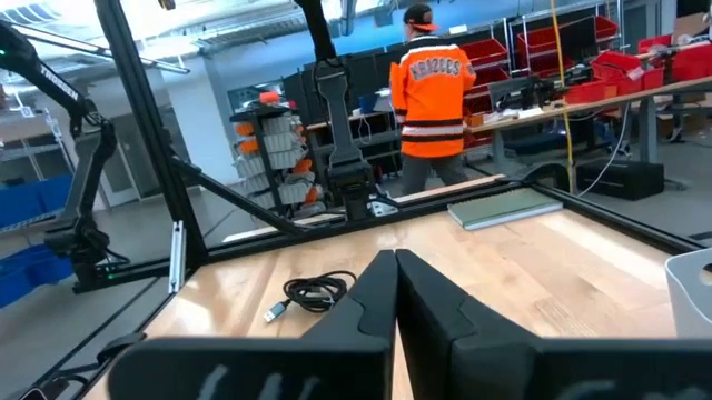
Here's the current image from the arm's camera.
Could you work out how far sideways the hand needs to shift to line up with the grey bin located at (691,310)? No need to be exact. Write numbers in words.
Right by two hundred twenty-eight millimetres

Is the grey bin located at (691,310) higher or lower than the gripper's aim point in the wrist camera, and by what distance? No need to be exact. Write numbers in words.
Down by one hundred seven millimetres

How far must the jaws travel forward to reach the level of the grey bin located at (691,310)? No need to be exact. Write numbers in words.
One hundred seventeen millimetres

